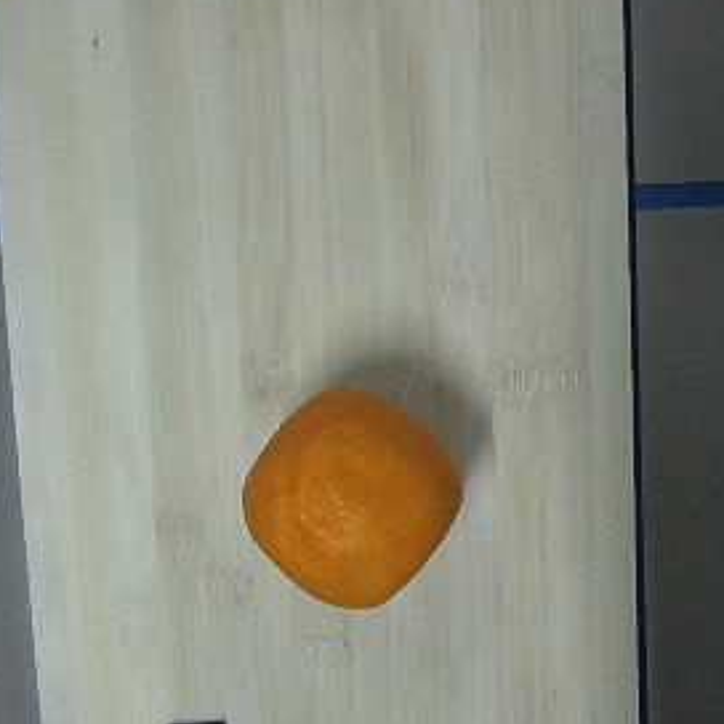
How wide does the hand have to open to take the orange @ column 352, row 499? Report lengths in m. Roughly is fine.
Around 0.07 m across.

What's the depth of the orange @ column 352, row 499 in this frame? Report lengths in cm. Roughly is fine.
Around 42 cm.

